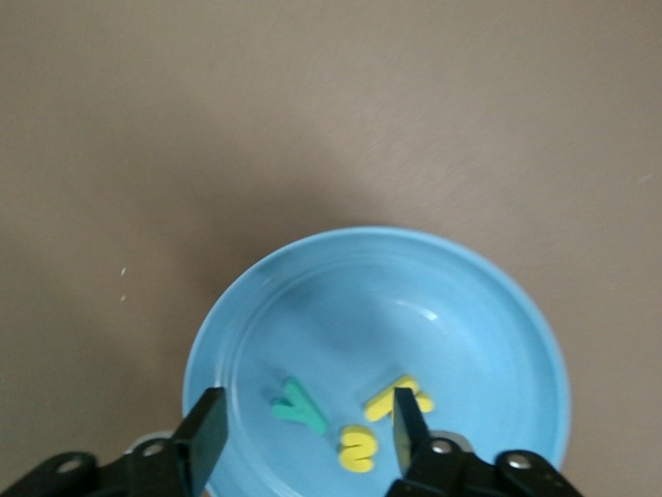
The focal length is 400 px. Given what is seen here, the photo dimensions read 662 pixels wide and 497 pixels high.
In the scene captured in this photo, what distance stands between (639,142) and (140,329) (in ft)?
0.95

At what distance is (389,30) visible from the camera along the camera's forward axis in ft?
0.67

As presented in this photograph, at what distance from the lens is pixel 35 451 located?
249 mm

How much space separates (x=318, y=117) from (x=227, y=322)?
0.386 feet

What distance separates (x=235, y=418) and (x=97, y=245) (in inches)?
4.96

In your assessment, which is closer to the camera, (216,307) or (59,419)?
(216,307)

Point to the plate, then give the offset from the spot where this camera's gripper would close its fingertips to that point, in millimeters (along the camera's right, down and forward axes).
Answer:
(414,291), offset (53, -42, 49)

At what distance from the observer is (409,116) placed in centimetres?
20.9

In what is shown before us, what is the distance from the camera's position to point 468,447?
0.11 meters

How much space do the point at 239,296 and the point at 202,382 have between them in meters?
0.05

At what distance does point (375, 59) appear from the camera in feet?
0.68

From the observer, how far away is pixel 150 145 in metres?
0.22

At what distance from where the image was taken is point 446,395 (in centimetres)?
22.3

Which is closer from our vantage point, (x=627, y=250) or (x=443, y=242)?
(x=443, y=242)

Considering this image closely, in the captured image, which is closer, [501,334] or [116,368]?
[501,334]

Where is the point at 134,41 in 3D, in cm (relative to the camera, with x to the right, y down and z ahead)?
(-10.6, -11.2, 21.1)

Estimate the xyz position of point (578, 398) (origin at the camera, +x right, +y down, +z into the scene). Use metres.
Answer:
(0.139, 0.082, 0.225)

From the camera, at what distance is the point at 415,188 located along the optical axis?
0.21 m
